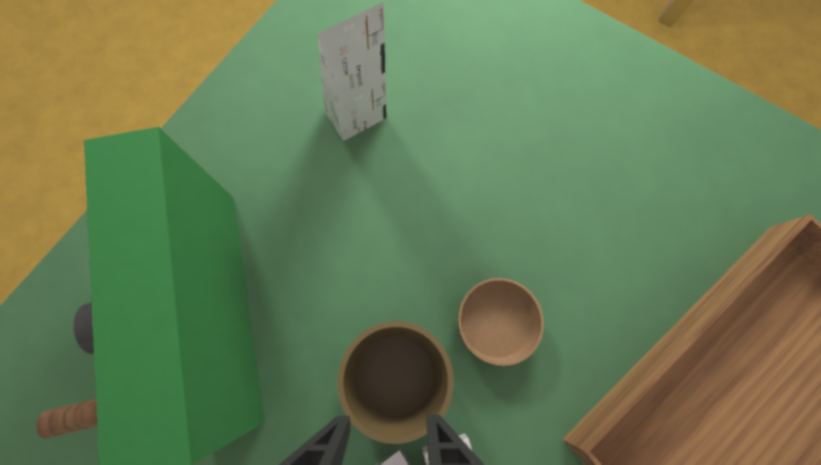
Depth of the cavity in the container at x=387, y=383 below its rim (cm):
4.7
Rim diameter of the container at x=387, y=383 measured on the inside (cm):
6.1
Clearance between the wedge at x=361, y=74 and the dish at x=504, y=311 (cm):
15.2
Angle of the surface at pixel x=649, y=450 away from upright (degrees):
90
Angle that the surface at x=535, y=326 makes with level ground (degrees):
78
